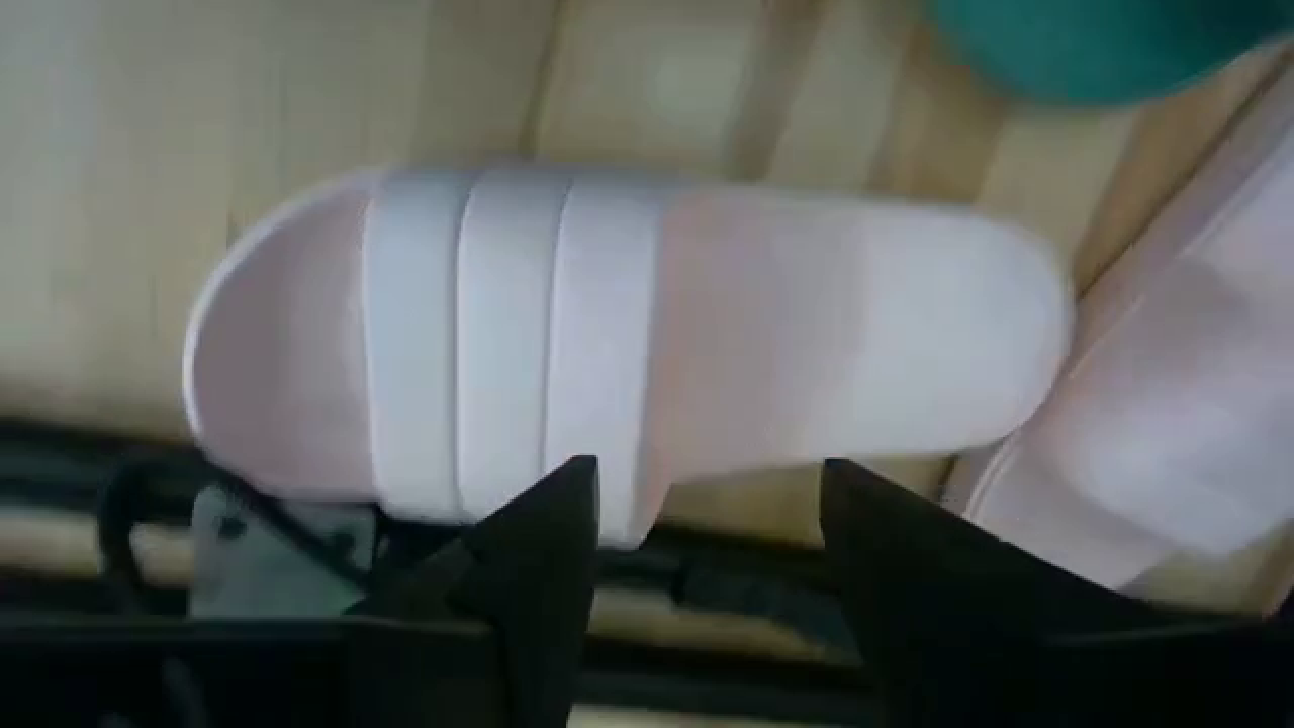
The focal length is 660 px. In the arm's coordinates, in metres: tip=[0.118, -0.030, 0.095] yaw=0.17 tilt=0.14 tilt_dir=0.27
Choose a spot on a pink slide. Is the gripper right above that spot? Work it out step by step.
Pink slide: pixel (629, 332)
Going straight down, the gripper lands at: (669, 386)
Error right in the image ≈ -0.010 m
Error up in the image ≈ 0.014 m
Image right, in the arm's axes = (cos(yaw), sin(yaw)) = (cos(0.17), sin(0.17)) = (0.986, 0.169)
Image up, in the arm's axes = (-sin(yaw), cos(yaw)) = (-0.169, 0.986)
Move = error right × image right + error up × image up = -0.010 × (0.986, 0.169) + 0.014 × (-0.169, 0.986) = (-0.012, 0.012) m
New position = tip + move = (0.118, -0.030) + (-0.012, 0.012) = (0.106, -0.018) m
Length of the move = √((-0.012)² + 0.012²) = 0.017 m
Lined up (within 0.02 m)? 0.017 < 0.02, so yes
